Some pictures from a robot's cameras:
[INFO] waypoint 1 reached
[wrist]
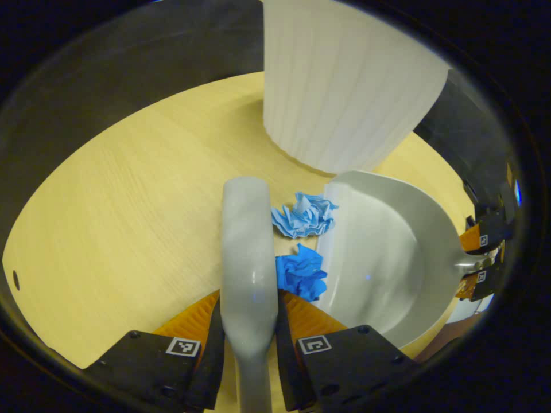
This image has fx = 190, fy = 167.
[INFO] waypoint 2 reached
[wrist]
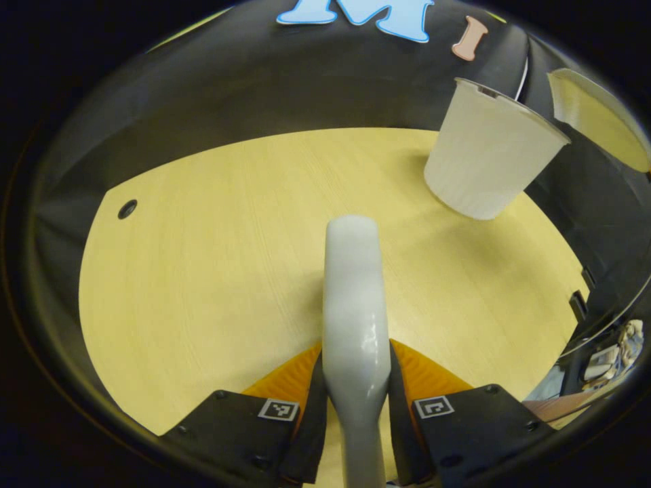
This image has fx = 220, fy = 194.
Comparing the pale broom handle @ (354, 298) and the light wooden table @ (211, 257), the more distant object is the light wooden table.
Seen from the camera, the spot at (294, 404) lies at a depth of 0.067 m.
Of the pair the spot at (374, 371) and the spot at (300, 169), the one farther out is the spot at (300, 169).
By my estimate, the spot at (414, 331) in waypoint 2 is 0.195 m from the camera.
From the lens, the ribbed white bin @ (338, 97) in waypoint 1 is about 0.126 m away.
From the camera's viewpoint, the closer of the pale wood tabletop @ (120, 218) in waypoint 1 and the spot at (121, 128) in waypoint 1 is the pale wood tabletop @ (120, 218) in waypoint 1.
